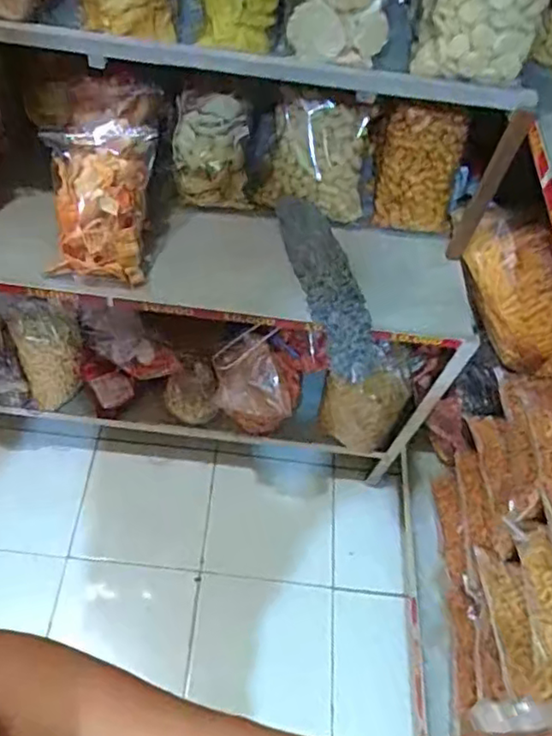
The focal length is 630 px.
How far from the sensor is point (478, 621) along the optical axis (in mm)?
1086

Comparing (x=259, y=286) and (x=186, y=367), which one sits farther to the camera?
(x=186, y=367)

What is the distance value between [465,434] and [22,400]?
932 mm

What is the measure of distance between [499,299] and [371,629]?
76.2cm

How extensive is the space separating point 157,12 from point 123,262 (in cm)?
38.6

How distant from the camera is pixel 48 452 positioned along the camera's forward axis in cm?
150.5

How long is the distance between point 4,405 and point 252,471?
23.47 inches

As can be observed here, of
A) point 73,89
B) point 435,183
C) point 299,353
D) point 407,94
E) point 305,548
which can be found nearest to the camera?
point 407,94

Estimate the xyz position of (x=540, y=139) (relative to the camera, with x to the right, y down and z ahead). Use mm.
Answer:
(388, -336, 931)

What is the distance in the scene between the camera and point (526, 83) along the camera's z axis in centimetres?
96.9

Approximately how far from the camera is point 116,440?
1516mm

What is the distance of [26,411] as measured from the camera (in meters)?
1.38

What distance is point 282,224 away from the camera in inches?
45.32

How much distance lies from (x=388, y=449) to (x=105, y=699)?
3.621 ft

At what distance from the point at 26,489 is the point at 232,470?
49.1cm

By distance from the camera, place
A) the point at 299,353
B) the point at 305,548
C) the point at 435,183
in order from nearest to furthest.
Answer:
the point at 435,183 < the point at 299,353 < the point at 305,548

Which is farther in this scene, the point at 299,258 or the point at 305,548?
the point at 305,548

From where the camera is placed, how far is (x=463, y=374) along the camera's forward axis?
1232mm

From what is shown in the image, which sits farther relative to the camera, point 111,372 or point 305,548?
point 305,548

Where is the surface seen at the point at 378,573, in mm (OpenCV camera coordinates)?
(234, 472, 1470)

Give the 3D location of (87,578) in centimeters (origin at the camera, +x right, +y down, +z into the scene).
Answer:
(-41.5, 46.3, 137.7)

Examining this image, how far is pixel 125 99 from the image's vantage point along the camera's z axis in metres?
1.06

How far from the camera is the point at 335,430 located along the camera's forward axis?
1.37 meters
